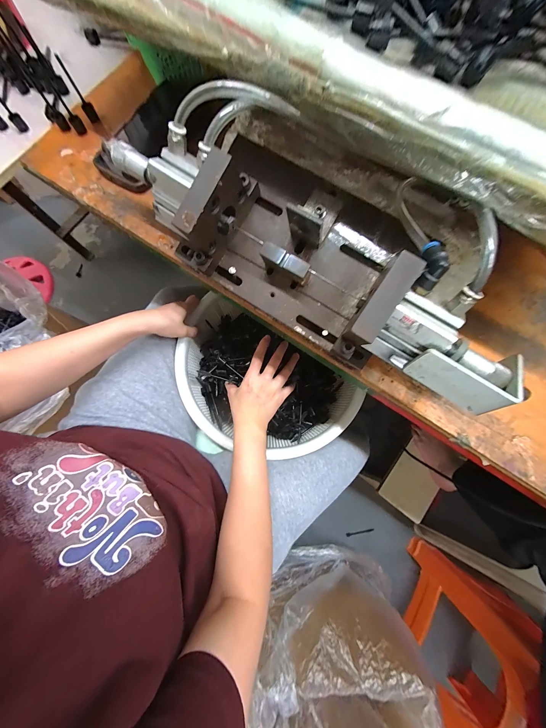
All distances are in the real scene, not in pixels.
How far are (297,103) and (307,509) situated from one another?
0.484 m

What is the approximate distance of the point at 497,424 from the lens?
268 mm

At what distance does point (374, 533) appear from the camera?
895mm

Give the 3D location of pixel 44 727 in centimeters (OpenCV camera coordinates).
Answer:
(-11.3, 17.9, 12.1)

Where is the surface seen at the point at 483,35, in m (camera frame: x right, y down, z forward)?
(0.149, -0.233, 0.175)

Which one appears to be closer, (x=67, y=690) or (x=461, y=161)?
(x=67, y=690)

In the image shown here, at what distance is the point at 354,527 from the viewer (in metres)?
0.916

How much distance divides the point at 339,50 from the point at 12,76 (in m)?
0.502

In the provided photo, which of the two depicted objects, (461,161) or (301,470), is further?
(301,470)

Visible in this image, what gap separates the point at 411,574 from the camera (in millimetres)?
821

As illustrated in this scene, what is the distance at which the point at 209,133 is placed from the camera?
0.205 metres

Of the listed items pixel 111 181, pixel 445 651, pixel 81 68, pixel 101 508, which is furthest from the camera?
pixel 445 651

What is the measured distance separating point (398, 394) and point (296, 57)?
29.7 cm

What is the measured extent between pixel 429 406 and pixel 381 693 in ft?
1.828

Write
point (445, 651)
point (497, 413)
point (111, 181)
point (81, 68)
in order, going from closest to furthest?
point (497, 413) < point (111, 181) < point (81, 68) < point (445, 651)

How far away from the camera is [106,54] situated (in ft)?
1.279

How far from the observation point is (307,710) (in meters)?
0.623

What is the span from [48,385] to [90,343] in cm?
7.3

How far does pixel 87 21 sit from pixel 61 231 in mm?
819

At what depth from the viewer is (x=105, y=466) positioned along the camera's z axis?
22.1 cm

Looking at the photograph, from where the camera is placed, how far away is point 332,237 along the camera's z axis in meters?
0.257

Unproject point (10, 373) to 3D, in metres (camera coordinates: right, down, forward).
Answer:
(-0.307, 0.011, 0.289)

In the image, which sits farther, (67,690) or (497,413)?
(497,413)
